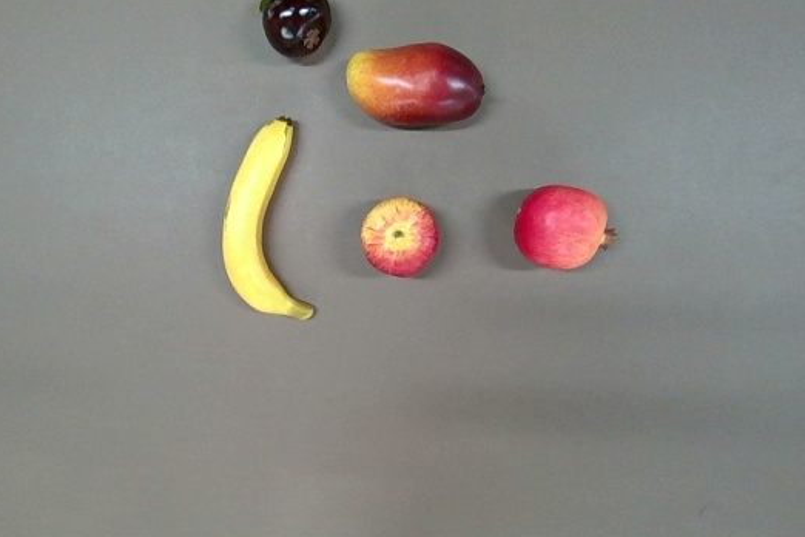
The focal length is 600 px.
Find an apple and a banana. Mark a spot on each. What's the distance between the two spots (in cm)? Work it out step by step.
Apple: pixel (400, 233), depth ≈ 52.5 cm
Banana: pixel (266, 158), depth ≈ 55.5 cm
Difference across the image ≈ 14.4 cm
Depth difference = 55.5 − 52.5 = 3.0 cm
Total distance = √(difference across the image² + depth difference²) = √(14.4² + 3.0²) = 14.7 cm
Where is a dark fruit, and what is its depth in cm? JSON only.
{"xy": [296, 17], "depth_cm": 50.8}
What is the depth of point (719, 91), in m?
0.535
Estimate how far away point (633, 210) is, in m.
0.564
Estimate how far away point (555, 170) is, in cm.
56.2
